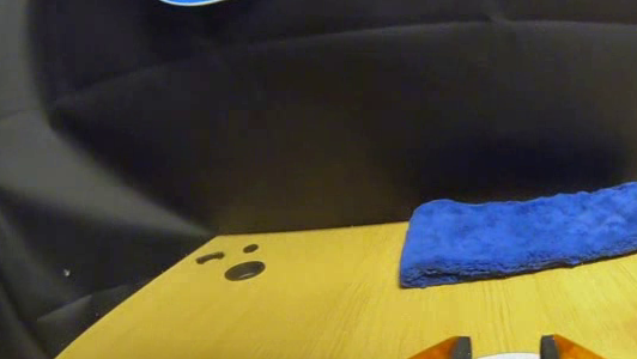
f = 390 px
How much distance separates the camera from pixel (616,190)? [centimetres]
Answer:
34 centimeters
Distance of pixel (523,219) from the lens? [centimetres]
Answer:
37 centimeters
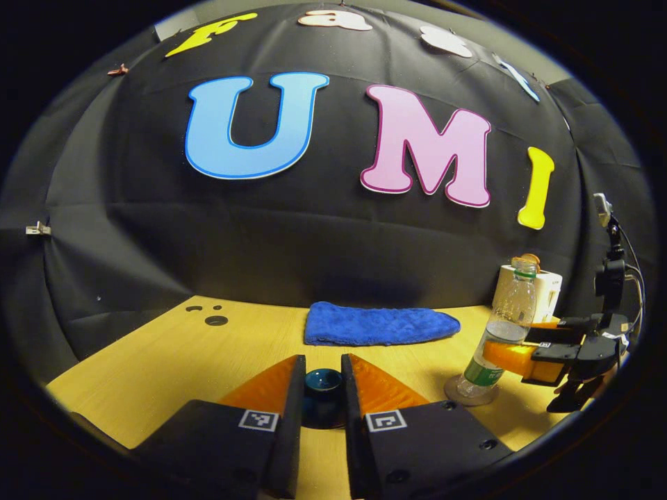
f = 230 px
How much distance separates the camera from pixel (469,301)? [centimetres]
Answer:
56 centimeters
Distance of pixel (161,305) from the lens? [centimetres]
Answer:
49 centimeters
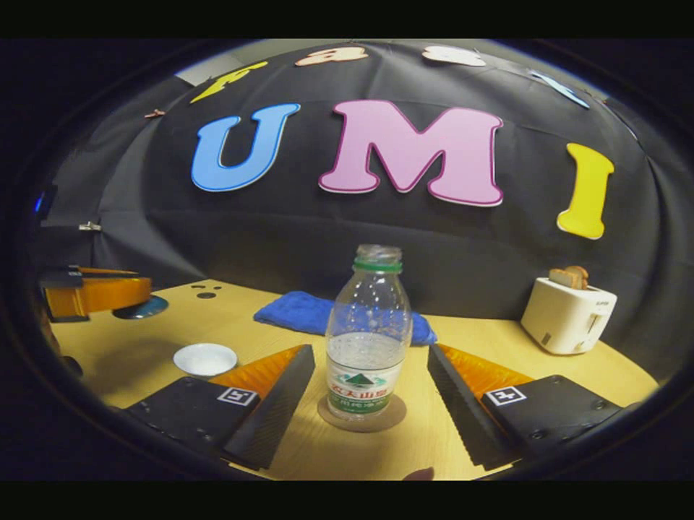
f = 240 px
How much distance separates the camera from pixel (220,281)? [centimetres]
Answer:
68 centimeters
Distance of pixel (491,258) from the lens? [centimetres]
Answer:
54 centimeters
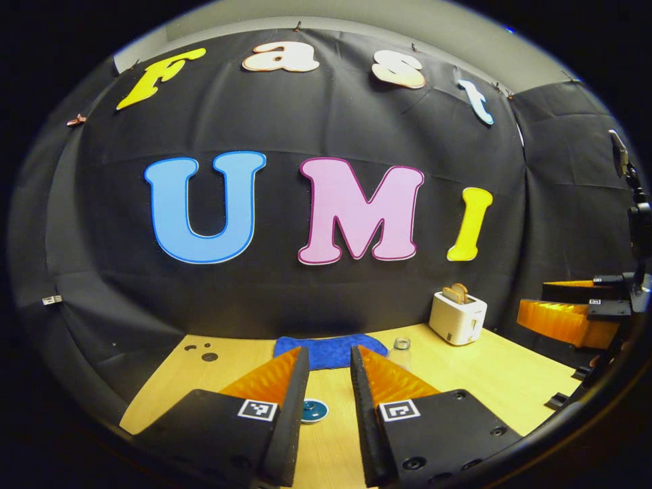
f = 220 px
How much distance separates the camera from pixel (377,187)? [centimetres]
Answer:
56 centimeters
Distance of pixel (466,306) from the lens? [centimetres]
Answer:
55 centimeters
